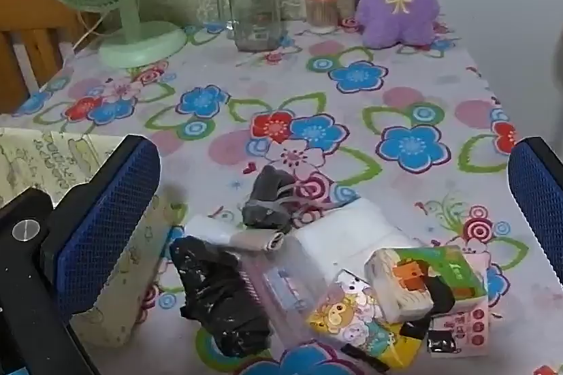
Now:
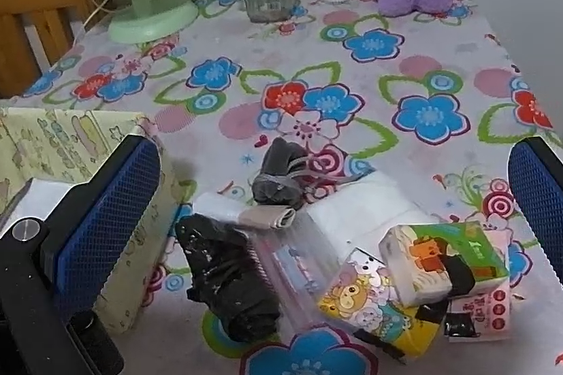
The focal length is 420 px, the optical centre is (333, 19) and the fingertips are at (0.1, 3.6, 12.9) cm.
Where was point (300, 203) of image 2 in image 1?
[288, 228]
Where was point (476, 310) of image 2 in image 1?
[456, 328]
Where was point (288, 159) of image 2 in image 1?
[278, 185]
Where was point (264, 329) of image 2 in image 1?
[255, 345]
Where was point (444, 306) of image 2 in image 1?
[426, 323]
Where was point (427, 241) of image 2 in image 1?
[410, 263]
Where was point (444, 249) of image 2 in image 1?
[425, 270]
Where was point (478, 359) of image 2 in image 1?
[459, 373]
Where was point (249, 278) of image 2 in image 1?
[240, 297]
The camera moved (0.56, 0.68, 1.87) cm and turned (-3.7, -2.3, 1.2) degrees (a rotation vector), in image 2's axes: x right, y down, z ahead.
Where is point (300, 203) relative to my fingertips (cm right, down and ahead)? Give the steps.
In image 1: (288, 228)
Lens distortion: too large to triangulate
Estimated depth ≈ 33.2 cm
Right of the camera ≈ -2.8 cm
Down from the camera ≈ 15.6 cm
Offset = (right, down, depth) - fingertips = (-2.8, 15.6, 33.2) - (0.1, 3.6, 12.9) = (-2.9, 12.0, 20.3) cm
Would the fingertips close on that exact spot? no
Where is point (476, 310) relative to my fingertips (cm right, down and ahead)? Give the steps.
In image 1: (456, 328)
Lens distortion: too large to triangulate
Estimated depth ≈ 21.4 cm
Right of the camera ≈ 9.3 cm
Down from the camera ≈ 19.0 cm
Offset = (right, down, depth) - fingertips = (9.3, 19.0, 21.4) - (0.1, 3.6, 12.9) = (9.2, 15.4, 8.5) cm
Would the fingertips close on that exact spot? no
